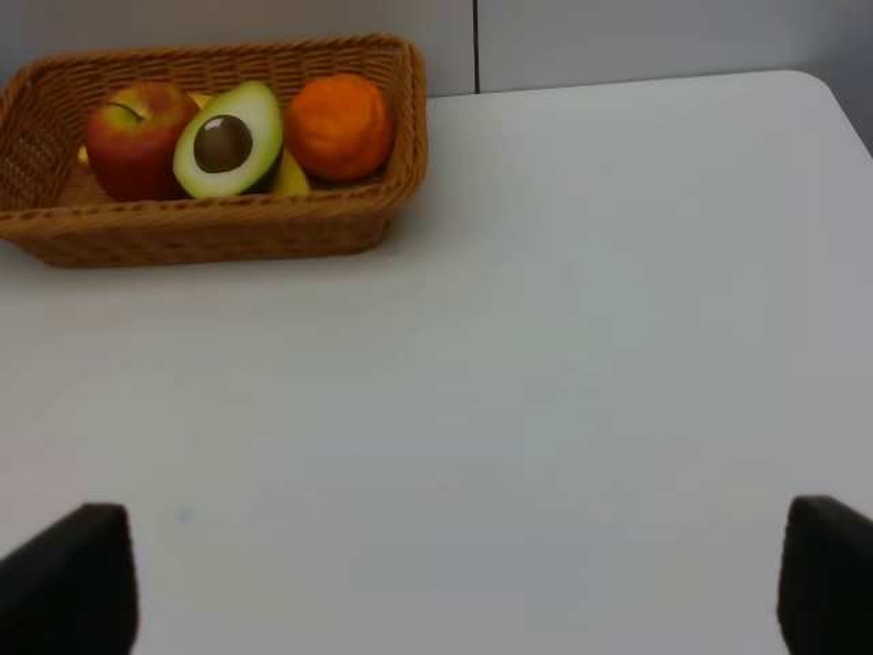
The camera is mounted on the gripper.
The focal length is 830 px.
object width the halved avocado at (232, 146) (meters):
0.07
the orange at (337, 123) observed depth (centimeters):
55
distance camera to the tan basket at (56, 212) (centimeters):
50
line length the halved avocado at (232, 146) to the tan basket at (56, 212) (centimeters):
11
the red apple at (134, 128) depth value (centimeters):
53
